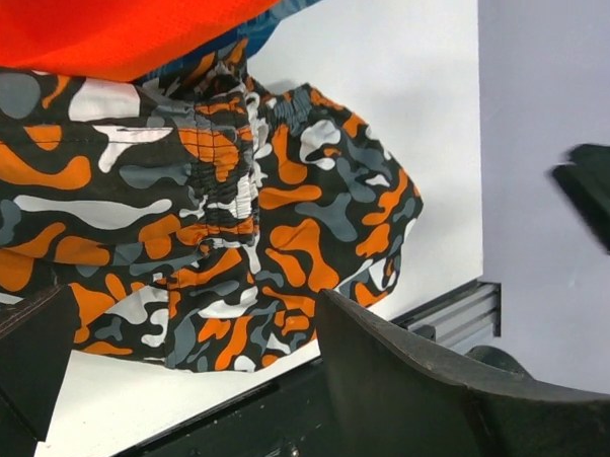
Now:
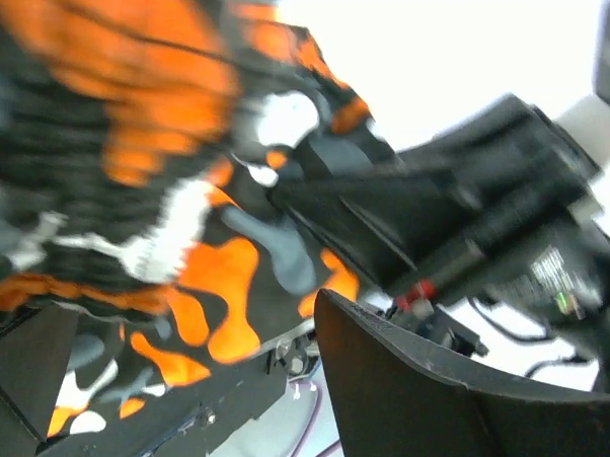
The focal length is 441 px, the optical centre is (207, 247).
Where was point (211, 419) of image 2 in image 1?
[295, 453]
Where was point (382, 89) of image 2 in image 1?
hidden
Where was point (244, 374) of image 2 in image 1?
[321, 418]
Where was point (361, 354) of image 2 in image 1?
on the gripper
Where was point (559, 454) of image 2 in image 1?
on the gripper
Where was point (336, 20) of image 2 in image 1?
hidden
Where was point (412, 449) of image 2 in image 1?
on the gripper
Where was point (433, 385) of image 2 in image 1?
on the gripper
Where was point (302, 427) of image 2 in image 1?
out of view
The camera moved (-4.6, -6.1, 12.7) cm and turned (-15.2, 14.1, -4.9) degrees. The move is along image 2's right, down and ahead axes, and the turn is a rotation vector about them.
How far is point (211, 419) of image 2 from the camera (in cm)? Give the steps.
Same point in image 1: (295, 453)
Lens distortion: small
Without the rotation = (295, 453) rotated by (15.2, -14.1, 4.9) degrees = (171, 323)
Shift in y = 323 - 419 = -96 px
Pixels from centre = 323 - 247 = 76 px
Depth = (focal length · move down - pixels from centre · move ahead) / shift = (441 · (-6.1) - 76 · 12.7) / (-96) = (-2690.1 - 965.2) / (-96) = -3655.3 / (-96) = 38.1 cm
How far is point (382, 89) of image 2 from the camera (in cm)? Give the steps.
Same point in image 1: hidden, so can't triangulate
Estimated depth ≈ 44.0 cm
